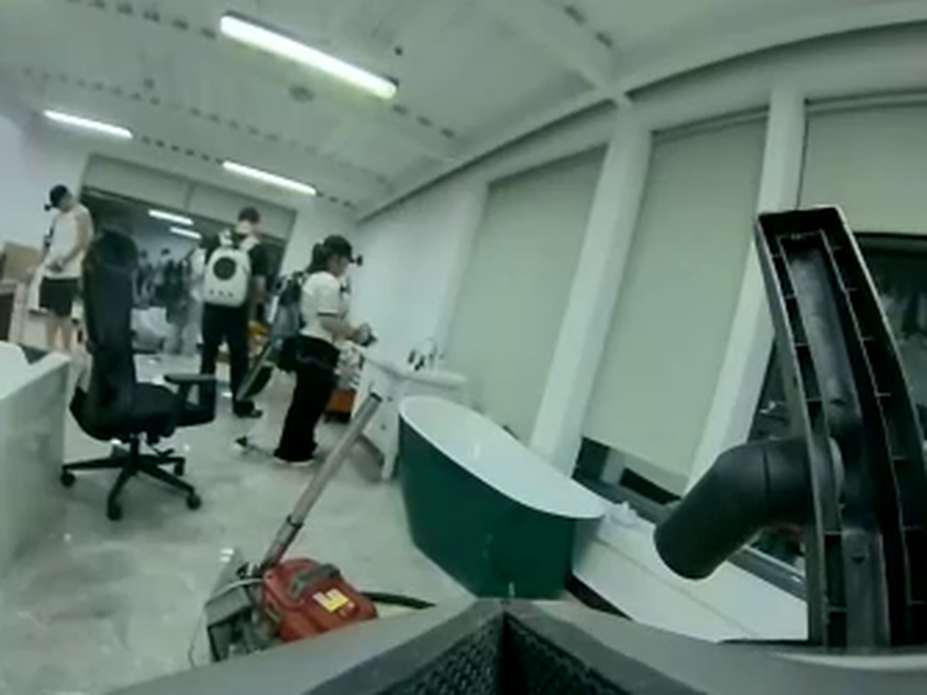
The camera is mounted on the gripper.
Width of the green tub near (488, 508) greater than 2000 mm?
no

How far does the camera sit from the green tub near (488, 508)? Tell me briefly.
The green tub near (488, 508) appears at a camera distance of 165.6 cm.

